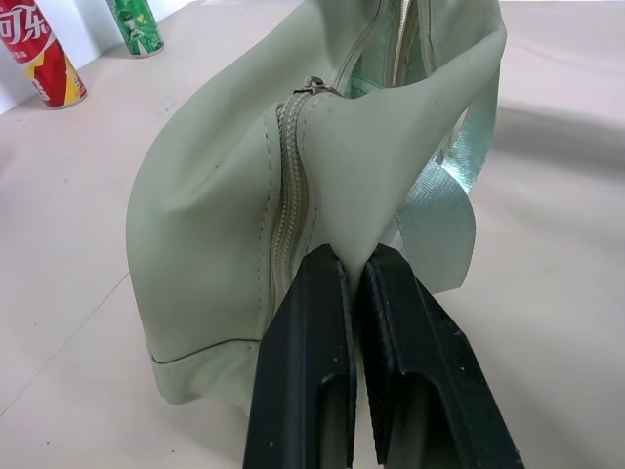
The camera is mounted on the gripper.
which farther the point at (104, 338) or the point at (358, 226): The point at (104, 338)
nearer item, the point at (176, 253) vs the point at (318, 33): The point at (176, 253)
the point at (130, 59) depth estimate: 24.0 in
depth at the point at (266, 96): 4.7 in
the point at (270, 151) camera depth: 3.9 in
